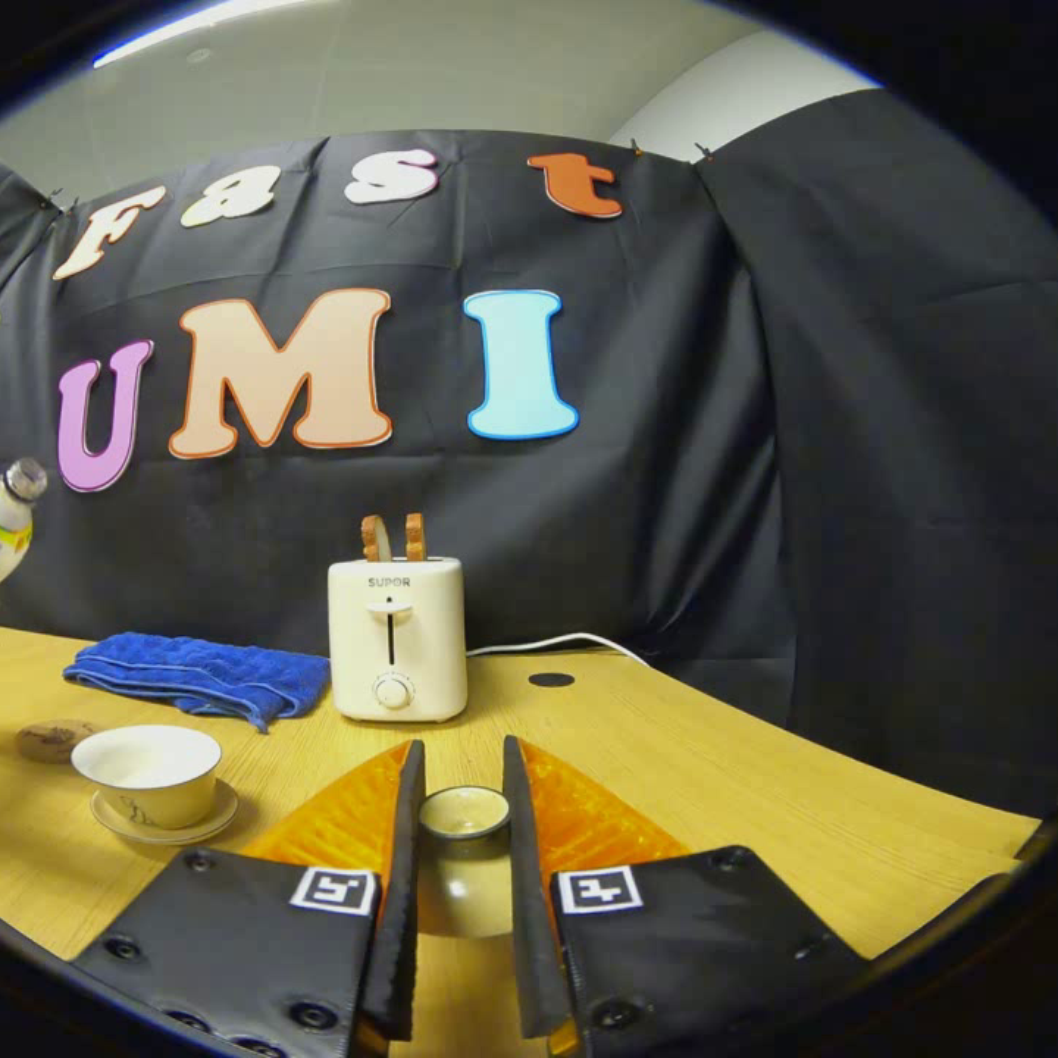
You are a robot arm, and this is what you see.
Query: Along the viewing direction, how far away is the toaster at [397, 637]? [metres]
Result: That's 0.417m.
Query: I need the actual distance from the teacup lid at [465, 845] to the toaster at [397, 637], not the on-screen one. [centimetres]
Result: I get 32.6cm.
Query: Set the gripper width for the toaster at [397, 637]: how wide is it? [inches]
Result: 5.0in or so.
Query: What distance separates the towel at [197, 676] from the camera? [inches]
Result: Around 17.2in.
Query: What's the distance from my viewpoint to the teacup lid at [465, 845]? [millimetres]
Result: Roughly 98mm.
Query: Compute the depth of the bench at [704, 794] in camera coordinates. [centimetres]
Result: That's 24.2cm.
